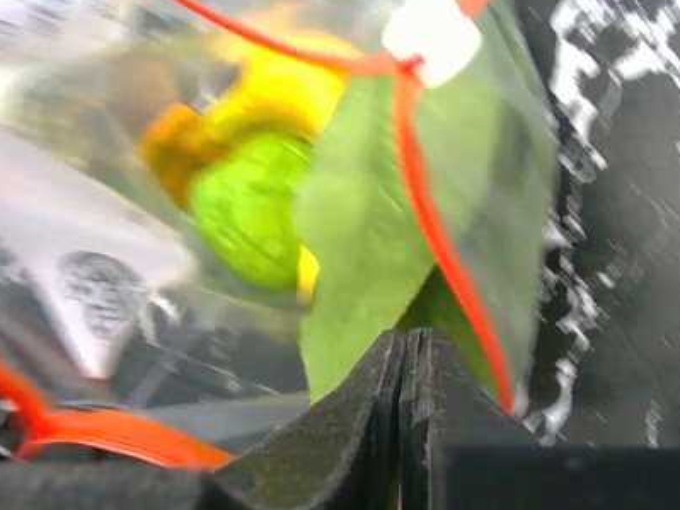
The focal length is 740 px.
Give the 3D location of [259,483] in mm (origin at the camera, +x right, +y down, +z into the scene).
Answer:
(-8, 23, 75)

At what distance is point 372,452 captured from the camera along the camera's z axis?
9.8 cm

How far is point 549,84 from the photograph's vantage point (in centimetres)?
31.9

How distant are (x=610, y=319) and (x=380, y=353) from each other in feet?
0.647

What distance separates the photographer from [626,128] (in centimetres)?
29.9

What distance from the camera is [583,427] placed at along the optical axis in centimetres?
29.5

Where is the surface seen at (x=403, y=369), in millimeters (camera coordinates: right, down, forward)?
(12, 20, 131)

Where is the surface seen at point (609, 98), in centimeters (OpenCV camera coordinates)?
(11.5, -6.7, 30.4)

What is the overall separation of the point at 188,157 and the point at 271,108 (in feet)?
0.140

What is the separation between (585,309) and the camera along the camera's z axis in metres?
0.300

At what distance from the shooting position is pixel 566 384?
0.301 m

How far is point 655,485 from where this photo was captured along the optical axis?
0.032m

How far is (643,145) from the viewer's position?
0.294 meters

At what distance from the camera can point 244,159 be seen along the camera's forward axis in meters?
0.325
